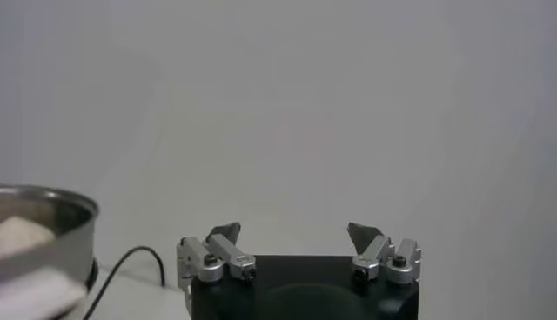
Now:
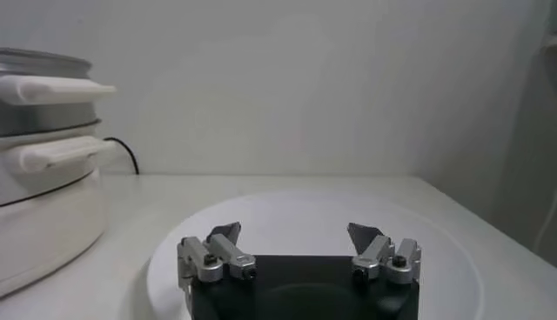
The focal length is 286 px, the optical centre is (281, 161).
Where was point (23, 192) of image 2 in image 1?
out of view
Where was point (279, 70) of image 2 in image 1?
[350, 205]
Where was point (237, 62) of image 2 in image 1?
[297, 186]
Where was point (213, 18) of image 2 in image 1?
[278, 133]
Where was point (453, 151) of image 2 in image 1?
out of view
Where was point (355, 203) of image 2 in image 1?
out of view
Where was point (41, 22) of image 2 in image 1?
[113, 116]
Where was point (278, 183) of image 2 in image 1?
out of view
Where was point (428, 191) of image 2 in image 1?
out of view
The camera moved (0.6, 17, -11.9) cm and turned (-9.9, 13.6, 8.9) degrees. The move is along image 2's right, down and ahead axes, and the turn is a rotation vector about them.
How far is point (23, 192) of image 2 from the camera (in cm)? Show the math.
In image 1: out of view, so can't triangulate
Depth by eye ≈ 26.2 cm
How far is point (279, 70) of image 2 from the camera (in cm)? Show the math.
In image 1: (350, 205)
Lens distortion: small
Without the rotation = (350, 205) rotated by (9.9, -13.6, -8.9) degrees = (283, 149)
Parallax in y = 149 − 70 = 79 px
Pixels from centre = 149 − 161 = -12 px
Depth = (focal length × move down − pixels from centre × move ahead) ÷ parallax = (286 × 17 − (-12) × (-11.9)) ÷ 79 = (4862 − 142.8) ÷ 79 = 4719.2 ÷ 79 = 59.7 cm
